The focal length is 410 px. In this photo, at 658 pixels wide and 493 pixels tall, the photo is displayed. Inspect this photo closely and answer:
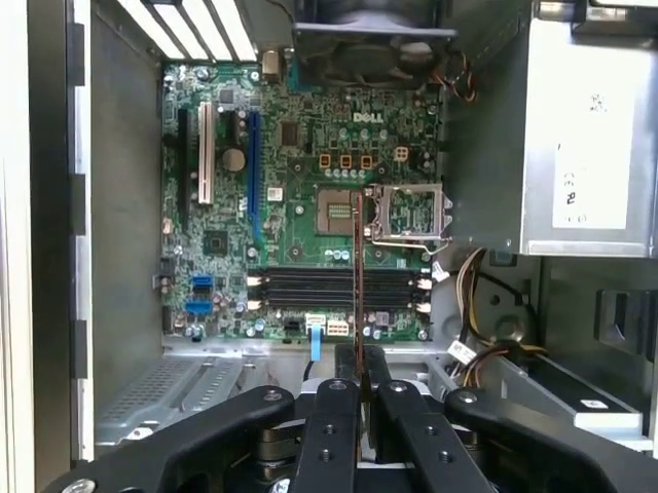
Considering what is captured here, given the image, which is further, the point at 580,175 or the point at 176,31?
the point at 176,31

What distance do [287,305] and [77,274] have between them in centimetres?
18.2

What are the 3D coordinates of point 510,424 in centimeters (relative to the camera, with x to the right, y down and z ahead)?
(4.4, 4.2, 9.8)

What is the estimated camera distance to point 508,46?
0.244 m

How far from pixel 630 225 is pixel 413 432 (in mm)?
213

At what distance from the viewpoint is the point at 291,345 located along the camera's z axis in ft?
1.261

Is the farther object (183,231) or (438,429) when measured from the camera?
(183,231)

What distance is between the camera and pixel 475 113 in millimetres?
297

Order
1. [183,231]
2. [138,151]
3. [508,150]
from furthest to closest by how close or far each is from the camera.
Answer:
[183,231] → [138,151] → [508,150]

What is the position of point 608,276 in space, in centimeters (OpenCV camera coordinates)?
(19.4, 1.8, 28.0)

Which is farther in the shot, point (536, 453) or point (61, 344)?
point (61, 344)

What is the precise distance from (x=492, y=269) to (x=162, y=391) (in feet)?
0.991

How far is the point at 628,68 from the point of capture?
0.731ft

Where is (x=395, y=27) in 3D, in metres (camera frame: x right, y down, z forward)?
(0.036, -0.123, 0.220)

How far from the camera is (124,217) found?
29.9 cm

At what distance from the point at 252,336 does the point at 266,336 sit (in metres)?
0.013

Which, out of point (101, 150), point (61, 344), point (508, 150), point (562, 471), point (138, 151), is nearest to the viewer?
point (562, 471)

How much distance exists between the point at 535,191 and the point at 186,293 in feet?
0.953

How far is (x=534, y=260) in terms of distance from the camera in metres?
0.383

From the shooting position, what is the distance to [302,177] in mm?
363

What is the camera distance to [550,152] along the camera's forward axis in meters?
0.225

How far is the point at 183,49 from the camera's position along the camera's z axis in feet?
1.080

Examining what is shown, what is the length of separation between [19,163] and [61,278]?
0.062m
